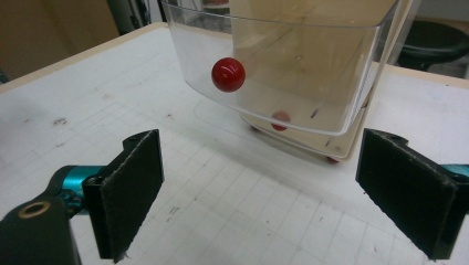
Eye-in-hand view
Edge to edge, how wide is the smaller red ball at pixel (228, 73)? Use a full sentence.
The breadth of the smaller red ball at pixel (228, 73) is about 1.6 cm.
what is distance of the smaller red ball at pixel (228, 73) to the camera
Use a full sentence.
Looking through the camera, the smaller red ball at pixel (228, 73) is about 11.9 cm away.
